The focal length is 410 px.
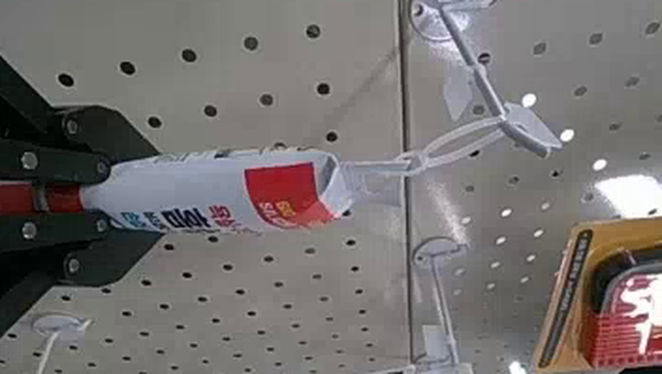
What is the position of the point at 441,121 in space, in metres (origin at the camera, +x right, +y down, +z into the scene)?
(0.061, -0.037, 0.228)

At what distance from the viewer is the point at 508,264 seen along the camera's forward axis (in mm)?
320

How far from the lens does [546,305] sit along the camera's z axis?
0.37 metres

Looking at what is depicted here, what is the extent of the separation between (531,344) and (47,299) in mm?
439

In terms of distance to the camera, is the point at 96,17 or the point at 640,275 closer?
the point at 96,17

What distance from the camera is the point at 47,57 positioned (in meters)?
0.18

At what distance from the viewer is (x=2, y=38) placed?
176 millimetres

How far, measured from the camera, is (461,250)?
0.982 feet

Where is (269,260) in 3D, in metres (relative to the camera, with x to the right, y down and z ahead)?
(-0.042, 0.051, 0.282)

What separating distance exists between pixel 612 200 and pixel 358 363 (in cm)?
26.1

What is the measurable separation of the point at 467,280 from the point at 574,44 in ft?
0.63

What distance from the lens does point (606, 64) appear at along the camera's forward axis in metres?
0.22

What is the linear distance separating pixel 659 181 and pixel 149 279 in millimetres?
360

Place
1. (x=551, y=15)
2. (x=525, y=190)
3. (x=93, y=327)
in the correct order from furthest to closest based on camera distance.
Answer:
(x=93, y=327), (x=525, y=190), (x=551, y=15)

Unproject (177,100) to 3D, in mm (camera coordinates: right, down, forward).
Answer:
(-75, -42, 202)

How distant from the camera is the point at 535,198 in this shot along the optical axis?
0.28 metres

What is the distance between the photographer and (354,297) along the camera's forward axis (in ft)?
1.06

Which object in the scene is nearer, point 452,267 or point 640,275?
point 640,275

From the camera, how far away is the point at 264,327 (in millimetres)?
332

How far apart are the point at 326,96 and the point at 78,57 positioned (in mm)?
114

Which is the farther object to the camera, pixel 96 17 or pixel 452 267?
pixel 452 267

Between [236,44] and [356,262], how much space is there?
0.17 m

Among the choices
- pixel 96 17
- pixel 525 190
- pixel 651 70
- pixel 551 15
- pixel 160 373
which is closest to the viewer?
pixel 96 17
